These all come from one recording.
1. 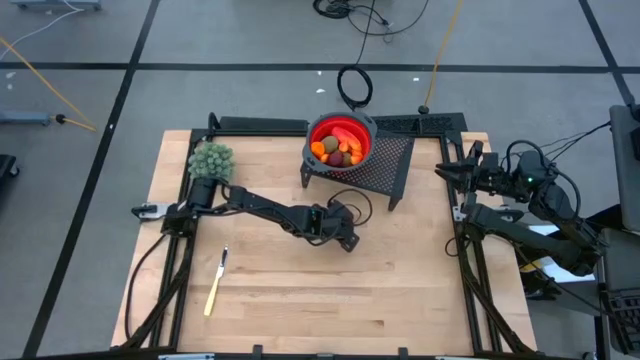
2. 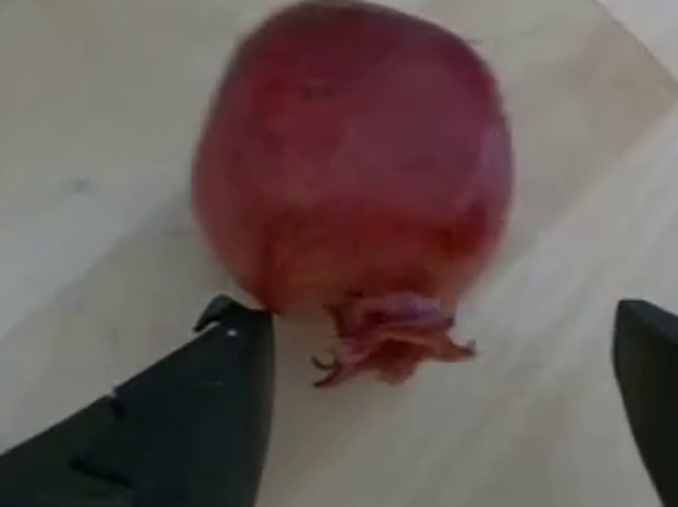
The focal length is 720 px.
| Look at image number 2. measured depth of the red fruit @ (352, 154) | 9.5 cm |
